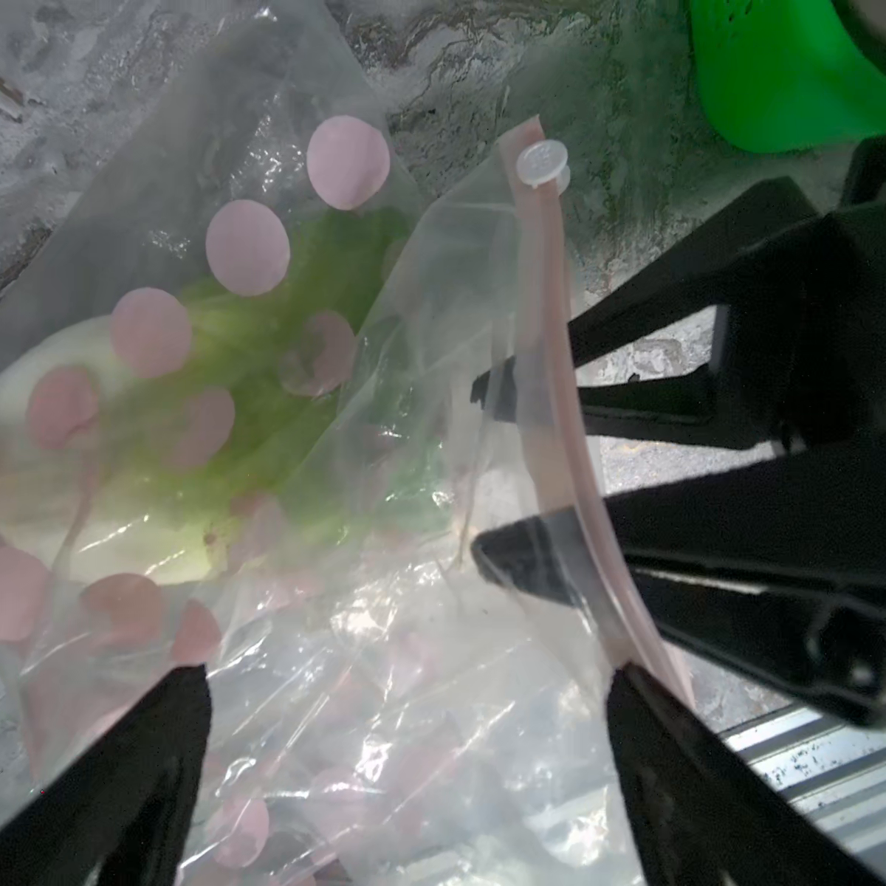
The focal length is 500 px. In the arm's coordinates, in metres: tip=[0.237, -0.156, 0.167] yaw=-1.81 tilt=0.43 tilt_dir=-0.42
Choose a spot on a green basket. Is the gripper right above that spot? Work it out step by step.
Green basket: pixel (803, 81)
Where the gripper would land: (387, 509)
Offset right in the image ≈ 0.148 m
Offset up in the image ≈ 0.158 m
Image right, in the arm's axes = (cos(yaw), sin(yaw)) = (cos(-1.81), sin(-1.81)) = (-0.237, -0.972)
Image up, in the arm's axes = (-sin(yaw), cos(yaw)) = (0.972, -0.237)
Move = offset right · image right + offset up · image up = 0.148 · (-0.237, -0.972) + 0.158 · (0.972, -0.237) = (0.118, -0.181) m
New position = tip + move = (0.237, -0.156) + (0.118, -0.181) = (0.355, -0.337) m
Length of the move = √(0.118² + (-0.181)²) = 0.216 m
Lined up (within 0.02 m)? 0.216 ≥ 0.02, so no
